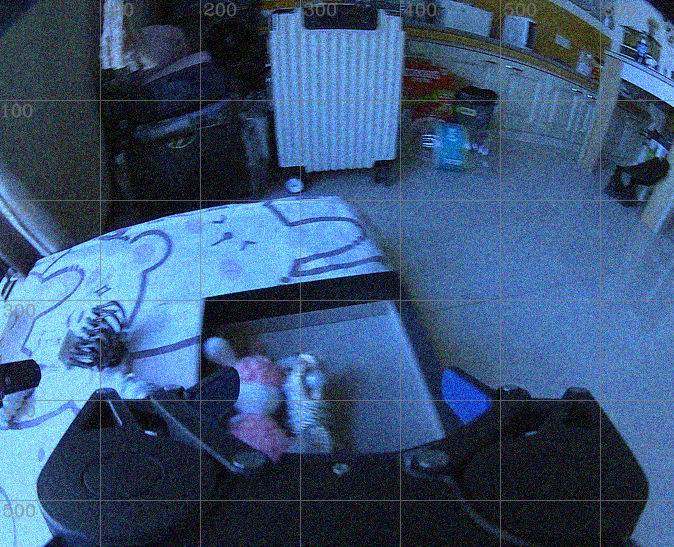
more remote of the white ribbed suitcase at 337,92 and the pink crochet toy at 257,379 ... The white ribbed suitcase.
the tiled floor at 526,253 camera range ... 72.9 cm.
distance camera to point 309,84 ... 66.8 cm.
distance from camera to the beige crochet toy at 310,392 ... 24.7 cm.
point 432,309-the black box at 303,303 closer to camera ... The black box at 303,303.
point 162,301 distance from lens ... 37.0 cm.
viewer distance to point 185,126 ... 64.9 cm.
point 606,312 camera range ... 59.5 cm.
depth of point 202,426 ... 6.5 cm.
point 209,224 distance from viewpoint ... 47.6 cm.
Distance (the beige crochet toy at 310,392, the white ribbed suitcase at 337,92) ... 75.0 cm.
